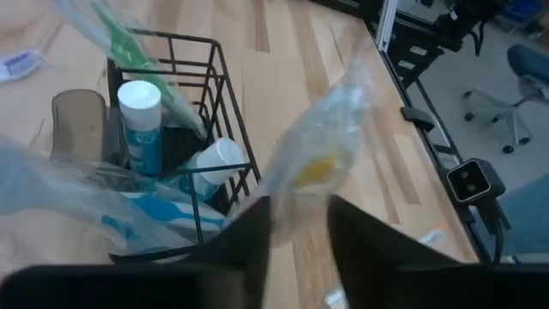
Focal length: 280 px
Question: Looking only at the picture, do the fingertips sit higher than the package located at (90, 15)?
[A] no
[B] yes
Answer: [A] no

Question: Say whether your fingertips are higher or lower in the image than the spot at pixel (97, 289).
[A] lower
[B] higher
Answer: [B] higher

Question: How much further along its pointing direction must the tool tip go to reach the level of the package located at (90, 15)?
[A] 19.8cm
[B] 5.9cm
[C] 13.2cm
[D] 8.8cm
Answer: [B] 5.9cm

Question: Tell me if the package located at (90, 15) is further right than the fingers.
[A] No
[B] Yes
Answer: [A] No

